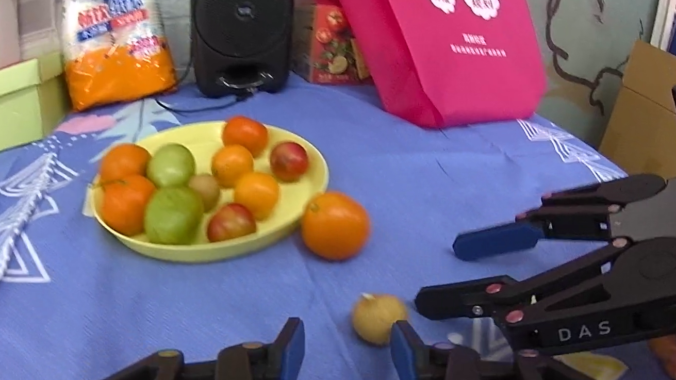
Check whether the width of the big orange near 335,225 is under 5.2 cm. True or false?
true

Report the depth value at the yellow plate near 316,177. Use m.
Roughly 0.287 m.

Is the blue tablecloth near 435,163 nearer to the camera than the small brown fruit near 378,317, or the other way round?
It's the small brown fruit.

